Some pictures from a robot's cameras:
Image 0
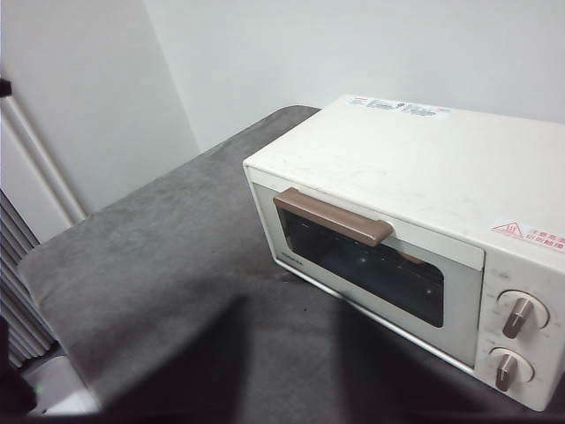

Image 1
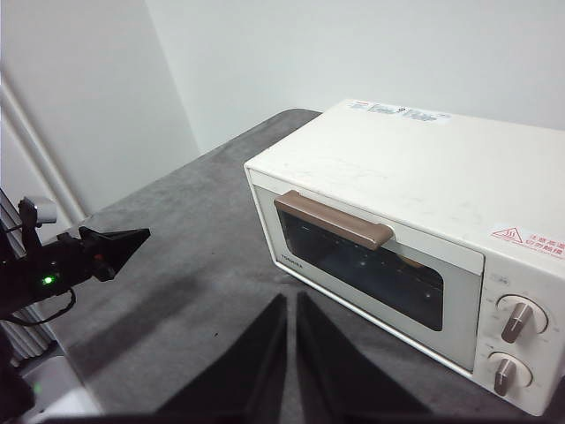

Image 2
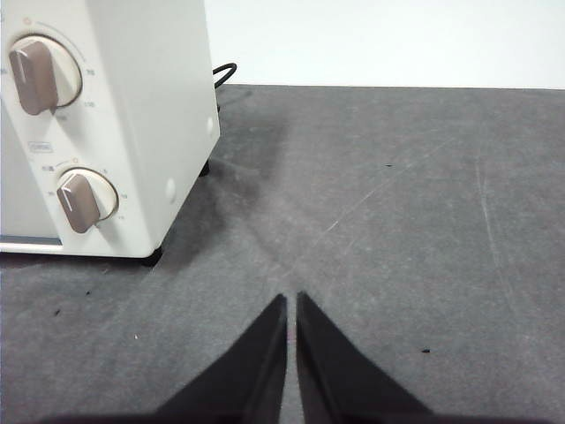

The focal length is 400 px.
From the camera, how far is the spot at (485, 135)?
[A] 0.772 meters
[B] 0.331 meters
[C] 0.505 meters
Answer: [C] 0.505 meters
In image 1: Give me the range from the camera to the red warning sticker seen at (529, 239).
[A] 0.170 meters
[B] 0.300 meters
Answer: [B] 0.300 meters
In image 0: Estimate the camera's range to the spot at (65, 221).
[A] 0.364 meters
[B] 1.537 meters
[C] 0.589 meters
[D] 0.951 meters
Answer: [B] 1.537 meters
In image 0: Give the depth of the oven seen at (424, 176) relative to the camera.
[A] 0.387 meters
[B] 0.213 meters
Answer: [A] 0.387 meters
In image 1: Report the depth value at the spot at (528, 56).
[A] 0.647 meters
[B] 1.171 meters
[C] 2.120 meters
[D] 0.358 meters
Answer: [A] 0.647 meters
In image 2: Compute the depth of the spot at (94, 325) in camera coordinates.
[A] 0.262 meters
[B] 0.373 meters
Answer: [A] 0.262 meters
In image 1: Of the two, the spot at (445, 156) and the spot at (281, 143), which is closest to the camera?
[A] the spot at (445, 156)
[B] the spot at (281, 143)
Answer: [A] the spot at (445, 156)
